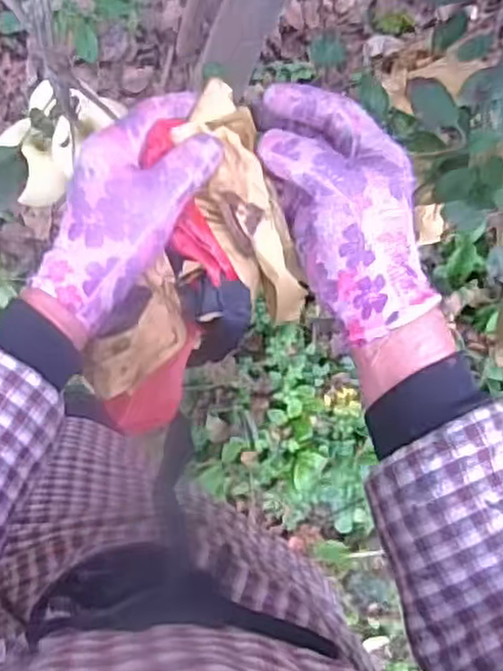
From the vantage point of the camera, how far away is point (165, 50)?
1396 millimetres

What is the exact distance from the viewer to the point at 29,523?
1.983 ft

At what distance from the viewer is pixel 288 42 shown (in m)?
1.481

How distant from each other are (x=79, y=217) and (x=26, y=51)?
3.700 feet

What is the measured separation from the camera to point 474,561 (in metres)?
0.378

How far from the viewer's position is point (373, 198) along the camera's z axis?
1.303ft

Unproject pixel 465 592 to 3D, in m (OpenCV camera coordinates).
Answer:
(0.106, 0.129, 0.383)

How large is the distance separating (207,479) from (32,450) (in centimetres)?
89.2

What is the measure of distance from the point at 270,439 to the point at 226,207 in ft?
2.872

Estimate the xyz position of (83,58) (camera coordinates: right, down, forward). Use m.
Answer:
(-0.326, -0.534, 1.373)

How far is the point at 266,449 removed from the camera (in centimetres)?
127.2

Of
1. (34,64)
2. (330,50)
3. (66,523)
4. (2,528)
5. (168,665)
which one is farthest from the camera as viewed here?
(330,50)

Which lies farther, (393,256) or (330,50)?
(330,50)

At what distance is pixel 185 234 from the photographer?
1.459 ft

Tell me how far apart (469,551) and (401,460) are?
55 mm

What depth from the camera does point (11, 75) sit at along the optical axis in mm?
1361

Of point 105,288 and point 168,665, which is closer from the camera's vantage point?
point 168,665

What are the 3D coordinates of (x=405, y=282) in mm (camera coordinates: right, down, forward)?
(81, -29, 404)

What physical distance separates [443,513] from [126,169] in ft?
0.832

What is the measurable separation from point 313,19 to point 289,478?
921 millimetres

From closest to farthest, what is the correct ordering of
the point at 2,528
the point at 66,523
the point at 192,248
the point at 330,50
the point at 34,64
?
1. the point at 2,528
2. the point at 192,248
3. the point at 66,523
4. the point at 34,64
5. the point at 330,50

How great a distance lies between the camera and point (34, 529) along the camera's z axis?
0.592 m

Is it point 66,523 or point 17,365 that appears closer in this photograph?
point 17,365
